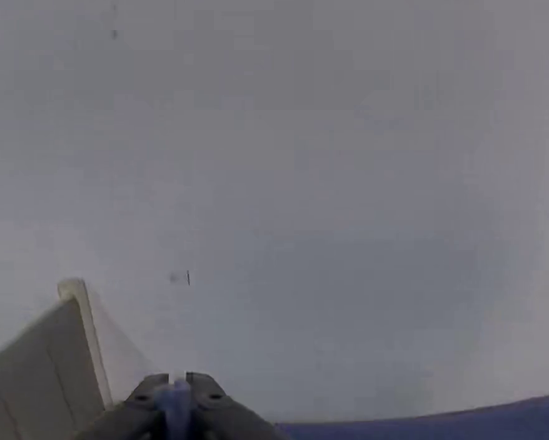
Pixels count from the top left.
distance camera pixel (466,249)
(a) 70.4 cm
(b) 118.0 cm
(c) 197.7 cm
a
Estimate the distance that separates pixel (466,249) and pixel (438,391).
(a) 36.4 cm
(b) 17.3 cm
a
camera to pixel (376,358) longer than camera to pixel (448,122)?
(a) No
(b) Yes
b
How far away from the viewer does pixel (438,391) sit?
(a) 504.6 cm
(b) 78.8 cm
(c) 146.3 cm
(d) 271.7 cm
b
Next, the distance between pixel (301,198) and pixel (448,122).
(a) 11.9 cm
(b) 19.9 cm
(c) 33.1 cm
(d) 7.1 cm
c
